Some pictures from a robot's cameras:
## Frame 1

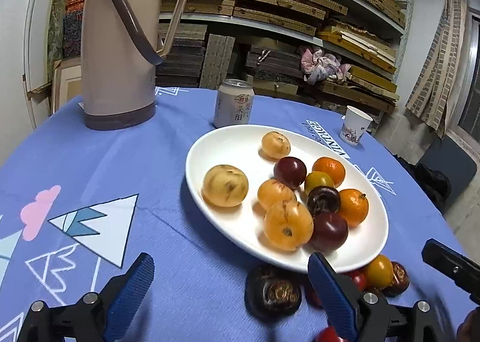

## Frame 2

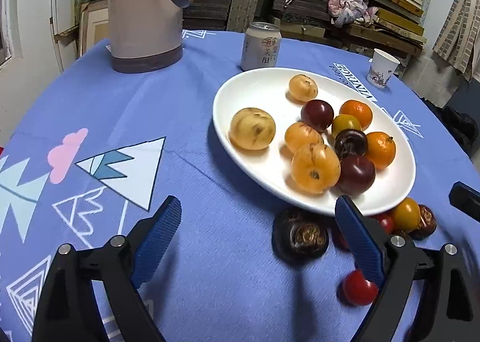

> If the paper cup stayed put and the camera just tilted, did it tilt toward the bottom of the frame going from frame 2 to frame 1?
No.
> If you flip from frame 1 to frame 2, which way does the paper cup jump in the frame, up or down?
Up.
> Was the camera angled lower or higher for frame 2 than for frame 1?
Lower.
